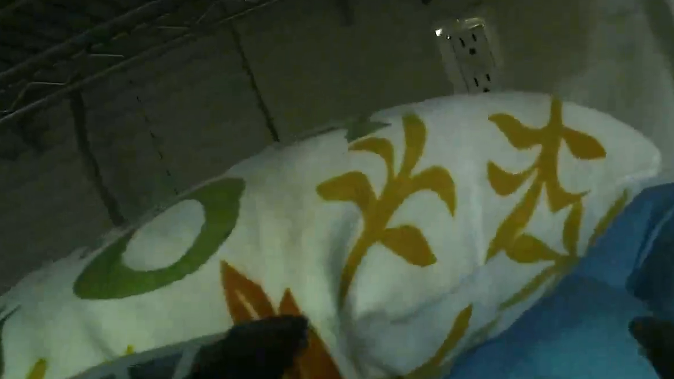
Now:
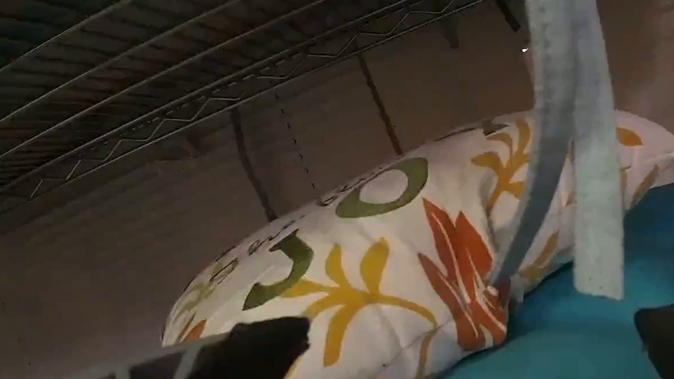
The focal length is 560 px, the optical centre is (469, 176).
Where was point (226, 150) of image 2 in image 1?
[68, 148]
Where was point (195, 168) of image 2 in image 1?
[31, 170]
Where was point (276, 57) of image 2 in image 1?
[107, 27]
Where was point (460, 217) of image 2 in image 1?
[285, 299]
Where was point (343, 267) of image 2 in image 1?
out of view
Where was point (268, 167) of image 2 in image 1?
[119, 169]
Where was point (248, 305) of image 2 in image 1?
out of view
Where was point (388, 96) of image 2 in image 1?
[268, 82]
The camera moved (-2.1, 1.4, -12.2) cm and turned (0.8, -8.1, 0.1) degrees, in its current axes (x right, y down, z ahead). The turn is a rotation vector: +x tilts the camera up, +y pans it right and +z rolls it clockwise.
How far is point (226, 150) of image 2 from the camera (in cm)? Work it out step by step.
Match in image 1: (68, 148)
Lens distortion: too large to triangulate
Depth ~ 74.3 cm
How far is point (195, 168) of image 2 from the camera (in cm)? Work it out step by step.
Match in image 1: (31, 170)
Lens distortion: too large to triangulate
Depth ~ 74.8 cm
